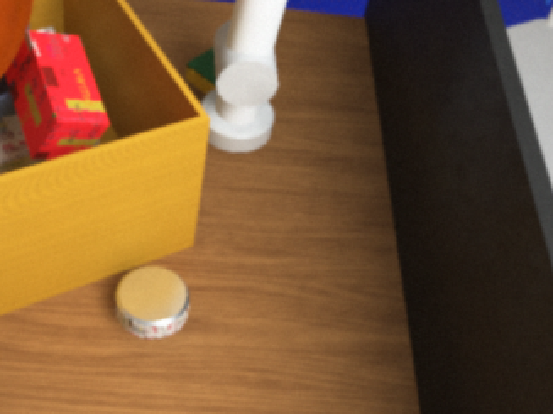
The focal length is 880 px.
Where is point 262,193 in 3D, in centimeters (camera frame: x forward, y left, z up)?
(117.9, 1.9, 1.8)

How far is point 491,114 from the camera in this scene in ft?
2.85

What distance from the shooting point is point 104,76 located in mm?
1174

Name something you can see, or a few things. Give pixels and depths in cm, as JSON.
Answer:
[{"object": "box", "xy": [54, 95], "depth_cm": 92.7}]

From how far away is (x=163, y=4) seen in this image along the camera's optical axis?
1.41m

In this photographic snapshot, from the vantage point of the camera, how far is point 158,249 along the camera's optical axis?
1.07 metres

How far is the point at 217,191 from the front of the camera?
1.17 metres

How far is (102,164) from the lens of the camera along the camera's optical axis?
2.951 ft

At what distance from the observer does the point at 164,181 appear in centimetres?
97.6

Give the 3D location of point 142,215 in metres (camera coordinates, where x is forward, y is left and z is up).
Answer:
(1.000, 0.153, -0.010)

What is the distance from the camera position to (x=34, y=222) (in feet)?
2.98

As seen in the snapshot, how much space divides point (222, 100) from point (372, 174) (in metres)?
0.23
